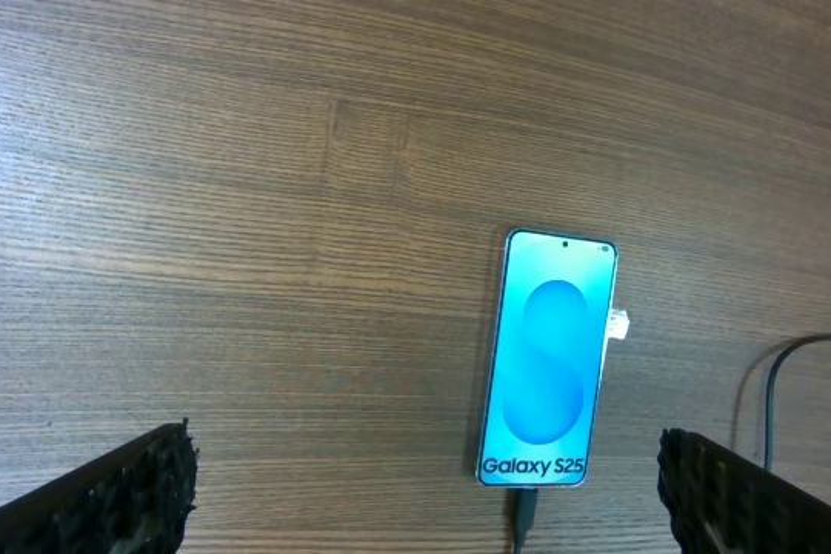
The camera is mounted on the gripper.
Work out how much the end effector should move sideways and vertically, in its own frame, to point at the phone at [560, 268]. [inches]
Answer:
Right: 2.8 inches; down: 1.8 inches
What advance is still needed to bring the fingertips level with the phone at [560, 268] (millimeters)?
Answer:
184 millimeters
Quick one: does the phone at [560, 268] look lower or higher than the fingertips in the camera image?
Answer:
Higher
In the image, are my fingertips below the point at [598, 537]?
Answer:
No
